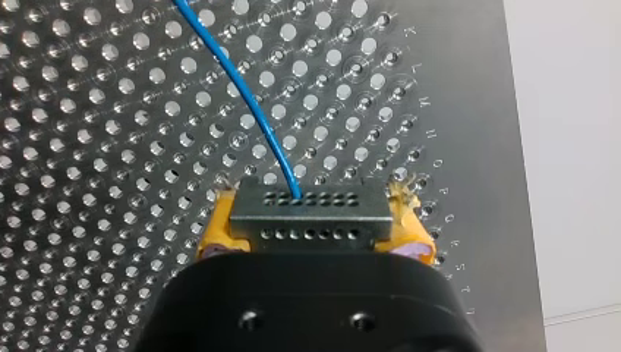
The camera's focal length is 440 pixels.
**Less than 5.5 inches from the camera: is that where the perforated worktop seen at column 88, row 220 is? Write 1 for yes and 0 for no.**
0

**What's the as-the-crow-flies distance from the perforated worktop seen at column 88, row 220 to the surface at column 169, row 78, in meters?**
0.119

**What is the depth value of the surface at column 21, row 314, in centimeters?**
34.0

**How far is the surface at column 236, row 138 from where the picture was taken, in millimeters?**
272

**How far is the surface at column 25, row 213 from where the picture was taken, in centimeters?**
30.0

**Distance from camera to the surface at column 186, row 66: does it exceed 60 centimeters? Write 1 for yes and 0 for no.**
0

